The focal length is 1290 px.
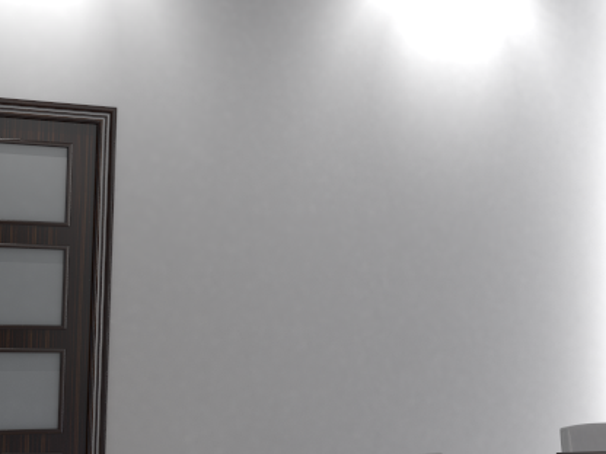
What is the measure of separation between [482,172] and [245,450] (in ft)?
5.93

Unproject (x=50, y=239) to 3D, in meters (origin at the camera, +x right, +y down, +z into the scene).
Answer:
(-1.09, 0.06, 5.78)

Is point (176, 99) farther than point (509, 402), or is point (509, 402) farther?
point (509, 402)

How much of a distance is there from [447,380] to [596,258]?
3.47 ft

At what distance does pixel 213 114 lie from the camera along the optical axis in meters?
6.02

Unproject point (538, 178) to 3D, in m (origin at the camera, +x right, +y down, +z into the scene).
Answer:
(1.20, -0.25, 6.55)

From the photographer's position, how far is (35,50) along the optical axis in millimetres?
5776

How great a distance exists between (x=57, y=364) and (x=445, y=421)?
1875mm

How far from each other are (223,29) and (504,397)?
89.4 inches

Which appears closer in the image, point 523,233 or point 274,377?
point 274,377

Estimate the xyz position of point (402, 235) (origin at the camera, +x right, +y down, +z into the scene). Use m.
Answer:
(0.49, 0.04, 6.29)

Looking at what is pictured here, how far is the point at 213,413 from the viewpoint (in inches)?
234

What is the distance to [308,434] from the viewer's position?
609 cm

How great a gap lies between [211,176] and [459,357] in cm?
152

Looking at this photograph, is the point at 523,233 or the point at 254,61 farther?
the point at 523,233

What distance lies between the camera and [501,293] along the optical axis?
645 cm

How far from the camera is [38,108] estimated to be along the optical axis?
5.76m

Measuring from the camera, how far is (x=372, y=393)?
6197 mm

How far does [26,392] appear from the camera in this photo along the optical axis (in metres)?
5.73

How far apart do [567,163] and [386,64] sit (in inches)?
43.5

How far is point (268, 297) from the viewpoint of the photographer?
606 centimetres
